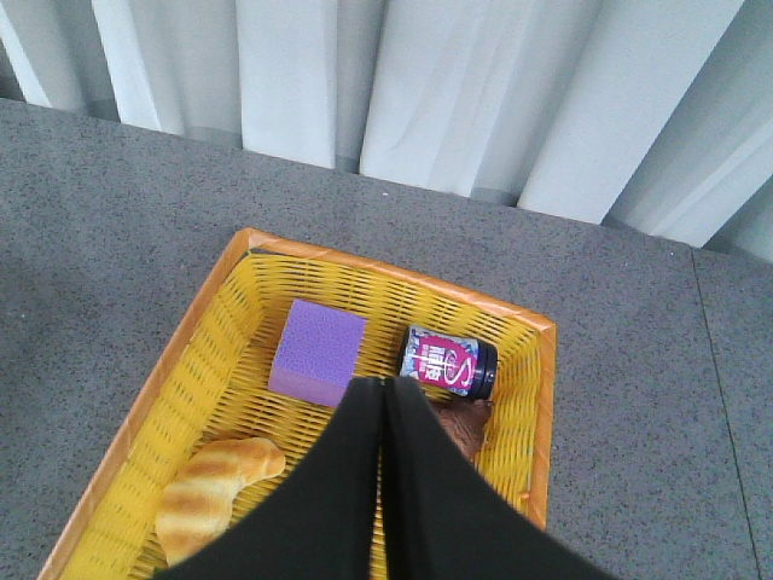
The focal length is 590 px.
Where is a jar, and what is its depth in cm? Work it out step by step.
Pixel: (449, 363)
Opposite edges: (402, 353), (495, 374)
Span in the image = √((495 − 402)² + (374 − 353)²) = 95 px
Actual span ≈ 7.9 cm
Depth = focal length × actual span ÷ span in the image = 590 × 7.9 ÷ 95 = 49.1 cm
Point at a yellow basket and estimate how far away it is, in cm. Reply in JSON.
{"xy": [538, 363], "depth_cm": 49.3}
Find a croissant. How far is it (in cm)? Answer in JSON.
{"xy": [218, 477], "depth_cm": 41.1}
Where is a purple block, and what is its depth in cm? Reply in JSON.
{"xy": [317, 352], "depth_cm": 45.2}
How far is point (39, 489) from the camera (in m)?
0.428
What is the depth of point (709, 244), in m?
0.687
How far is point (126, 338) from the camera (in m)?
0.503
